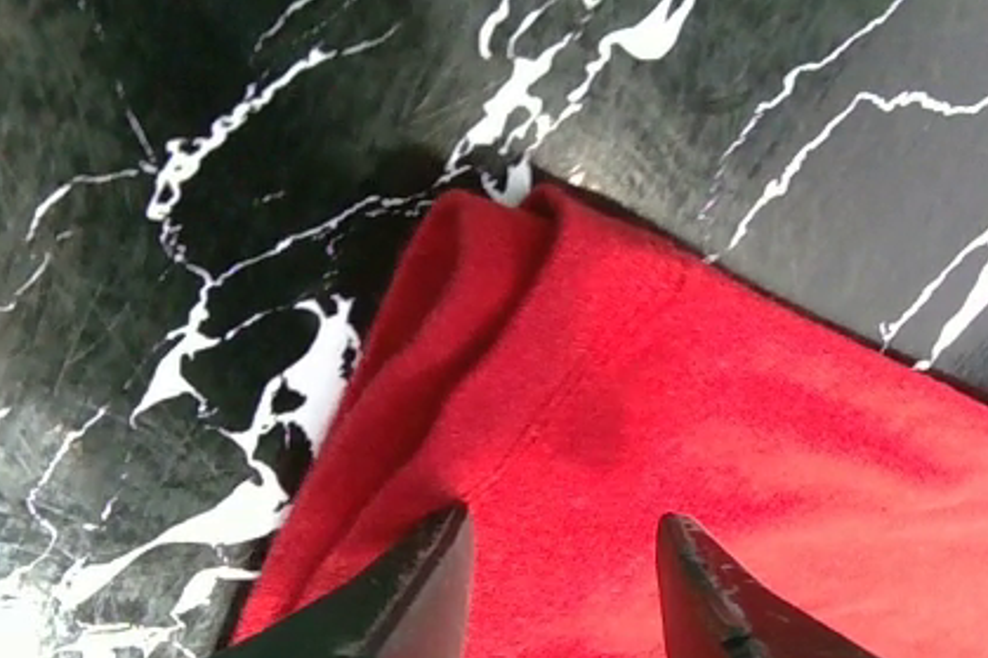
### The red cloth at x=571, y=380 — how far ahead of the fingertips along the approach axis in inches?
0.6 in

